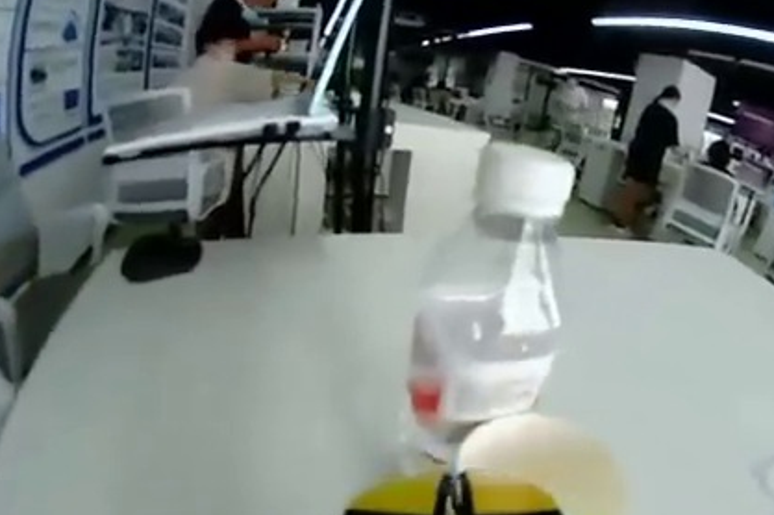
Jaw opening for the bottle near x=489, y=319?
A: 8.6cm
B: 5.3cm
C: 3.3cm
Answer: B
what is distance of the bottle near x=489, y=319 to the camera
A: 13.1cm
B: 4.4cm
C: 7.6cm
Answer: A
